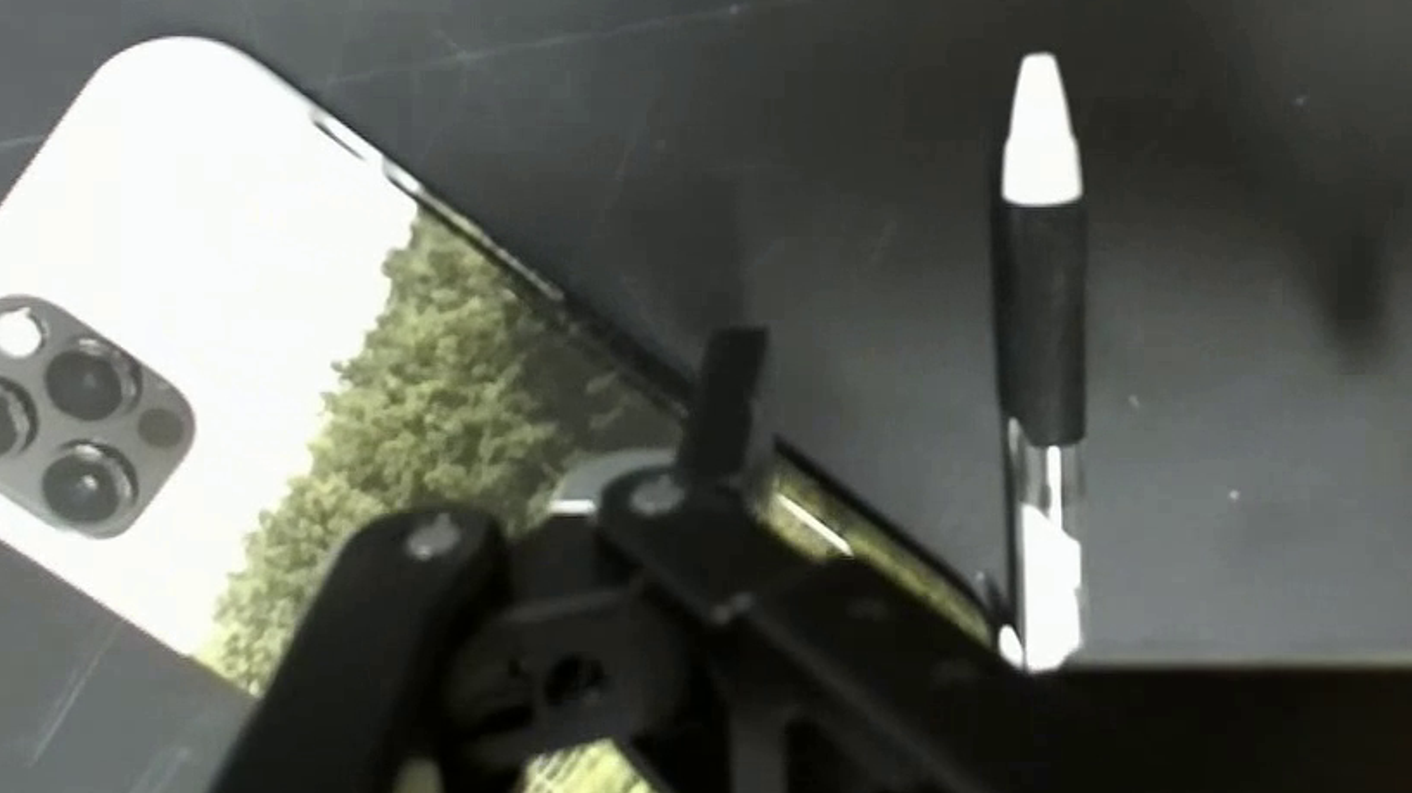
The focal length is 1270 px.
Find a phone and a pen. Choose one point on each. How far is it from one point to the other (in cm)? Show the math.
Phone: pixel (234, 358), depth ≈ 16.9 cm
Pen: pixel (1041, 173), depth ≈ 16.9 cm
Gap in the image plane ≈ 11.0 cm
Depth gap = 16.9 - 16.9 = 0.0 cm
Straight-line distance = √(gap in the image plane² + depth gap²) = √(11.0² + 0.0²) = 11.0 cm
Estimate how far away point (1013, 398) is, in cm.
18.0
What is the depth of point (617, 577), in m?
0.110
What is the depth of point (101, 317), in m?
0.167
